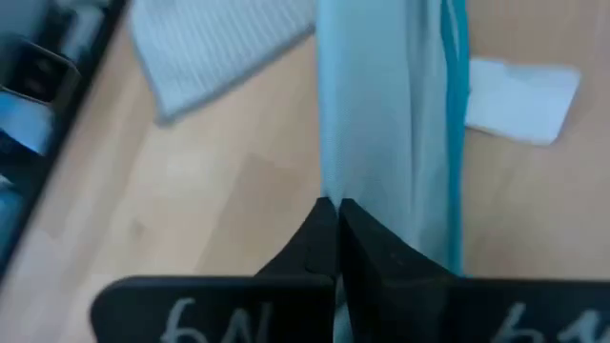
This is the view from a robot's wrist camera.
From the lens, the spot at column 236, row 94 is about 223 millimetres away.
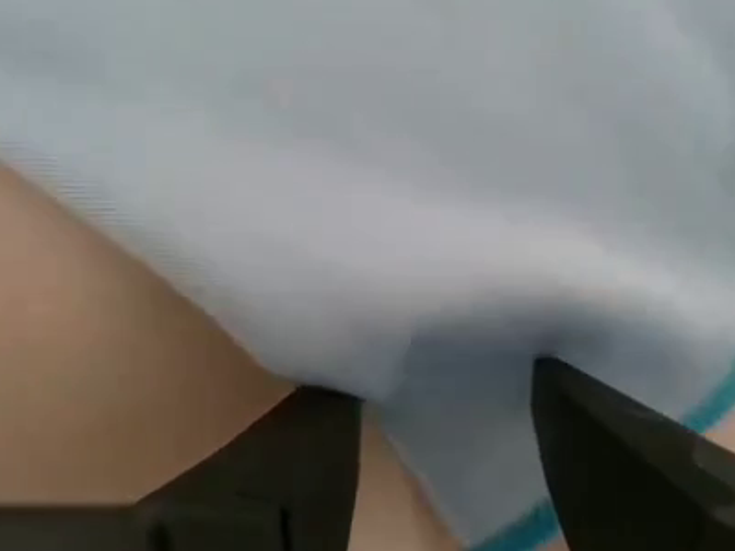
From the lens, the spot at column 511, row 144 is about 116 millimetres away.
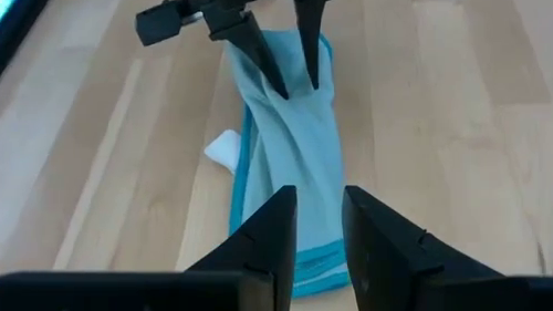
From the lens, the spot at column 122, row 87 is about 342 millimetres away.
